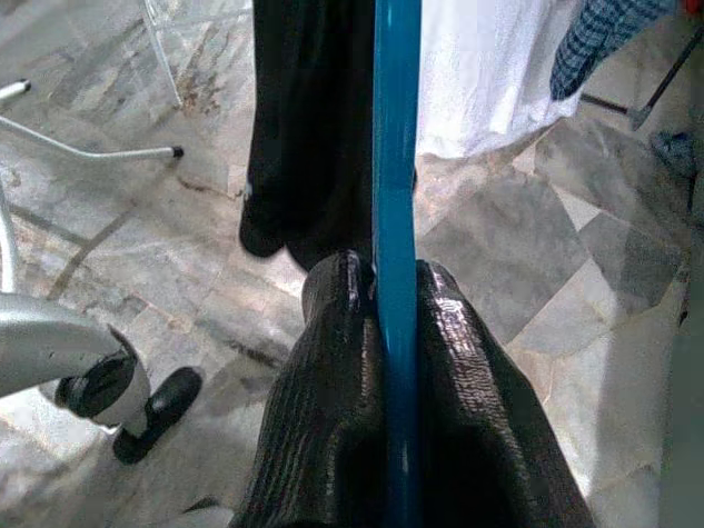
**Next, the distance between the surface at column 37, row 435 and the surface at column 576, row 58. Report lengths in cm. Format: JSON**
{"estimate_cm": 117.1}

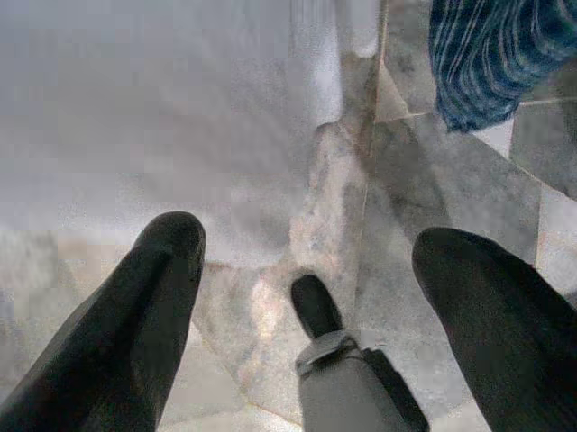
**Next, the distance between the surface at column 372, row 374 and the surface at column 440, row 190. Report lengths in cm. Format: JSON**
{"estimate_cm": 42.0}

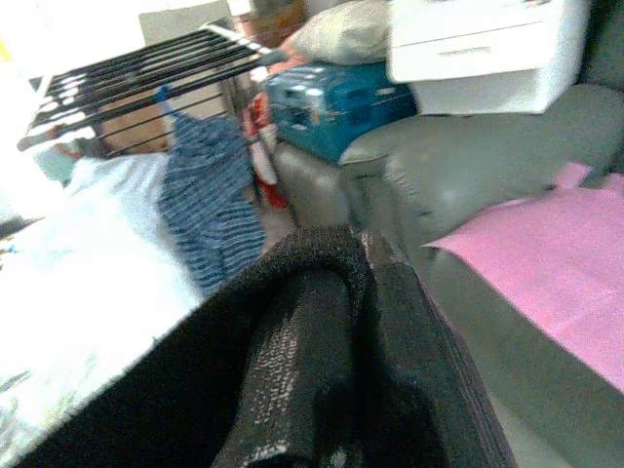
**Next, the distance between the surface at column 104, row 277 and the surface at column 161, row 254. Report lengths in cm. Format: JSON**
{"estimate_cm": 12.2}

